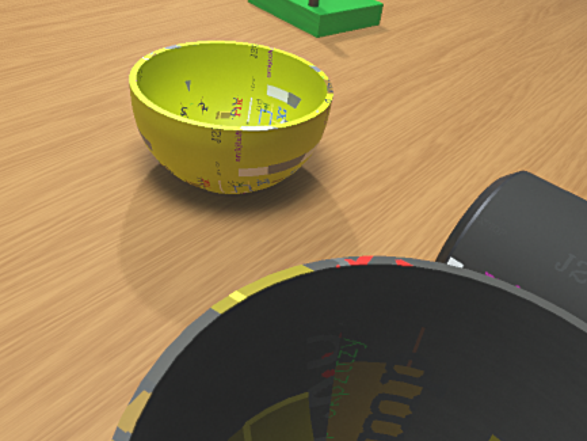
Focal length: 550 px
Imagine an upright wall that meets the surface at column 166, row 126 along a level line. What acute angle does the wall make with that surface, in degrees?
2 degrees
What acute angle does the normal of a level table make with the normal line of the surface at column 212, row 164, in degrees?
78 degrees
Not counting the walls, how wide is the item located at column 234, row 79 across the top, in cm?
9 cm
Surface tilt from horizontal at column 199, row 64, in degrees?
85 degrees
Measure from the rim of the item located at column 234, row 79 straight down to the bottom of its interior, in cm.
5 cm
